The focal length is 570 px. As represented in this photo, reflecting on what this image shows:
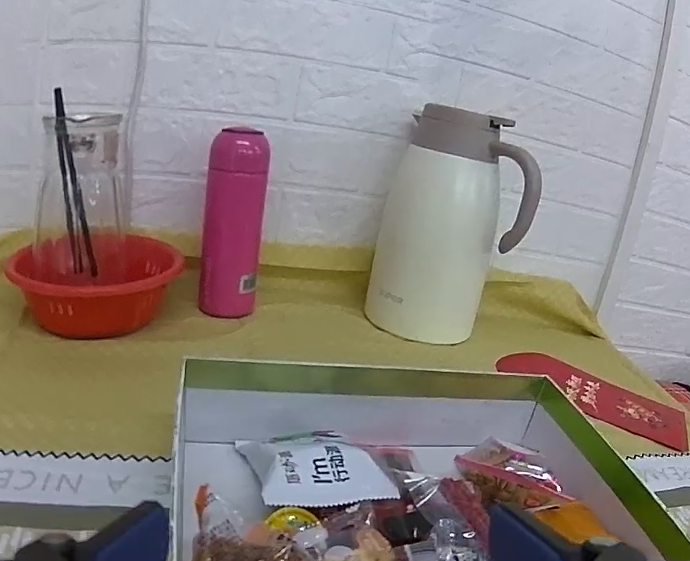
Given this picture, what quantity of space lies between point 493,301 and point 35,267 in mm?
555

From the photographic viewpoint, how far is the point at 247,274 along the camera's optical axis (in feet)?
1.97

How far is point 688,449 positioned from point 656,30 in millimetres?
574

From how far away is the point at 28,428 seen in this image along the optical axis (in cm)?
36.0

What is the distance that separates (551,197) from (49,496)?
2.234 feet

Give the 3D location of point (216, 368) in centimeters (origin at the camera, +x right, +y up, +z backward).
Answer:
(-8.5, -5.7, -36.5)

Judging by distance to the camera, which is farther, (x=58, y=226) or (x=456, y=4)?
(x=456, y=4)

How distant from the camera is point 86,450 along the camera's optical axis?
0.35m

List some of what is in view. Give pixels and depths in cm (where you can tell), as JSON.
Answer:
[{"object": "pink bottle", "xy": [234, 223], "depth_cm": 57.4}, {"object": "cream jug", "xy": [437, 230], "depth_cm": 59.4}, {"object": "glass carafe", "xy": [81, 184]}, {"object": "green box", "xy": [612, 478], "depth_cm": 33.3}, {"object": "red envelope", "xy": [605, 399], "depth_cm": 56.2}, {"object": "orange basket", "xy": [92, 284]}]

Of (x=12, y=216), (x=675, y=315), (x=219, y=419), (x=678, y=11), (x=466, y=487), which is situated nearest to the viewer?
(x=466, y=487)

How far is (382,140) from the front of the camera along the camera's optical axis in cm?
66.6

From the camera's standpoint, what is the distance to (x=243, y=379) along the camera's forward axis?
37.2 centimetres

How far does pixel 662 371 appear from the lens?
2.912 feet

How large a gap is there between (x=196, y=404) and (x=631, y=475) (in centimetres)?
29.2

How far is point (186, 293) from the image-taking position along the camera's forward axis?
2.084ft

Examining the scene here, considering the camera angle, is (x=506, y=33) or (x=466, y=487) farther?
(x=506, y=33)

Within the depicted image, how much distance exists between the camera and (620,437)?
1.616ft

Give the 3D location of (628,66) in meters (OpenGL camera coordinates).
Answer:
(0.389, 0.311, -0.687)
